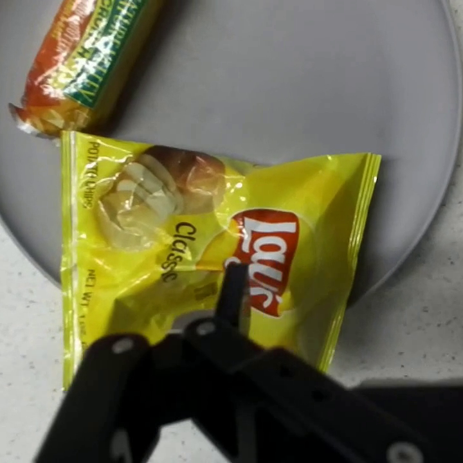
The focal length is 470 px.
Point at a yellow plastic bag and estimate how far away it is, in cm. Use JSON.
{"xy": [176, 213], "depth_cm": 23.2}
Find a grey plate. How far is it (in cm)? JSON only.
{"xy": [273, 81], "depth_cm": 25.5}
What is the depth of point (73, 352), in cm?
23.7
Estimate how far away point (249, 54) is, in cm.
25.2
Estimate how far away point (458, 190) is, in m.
0.270
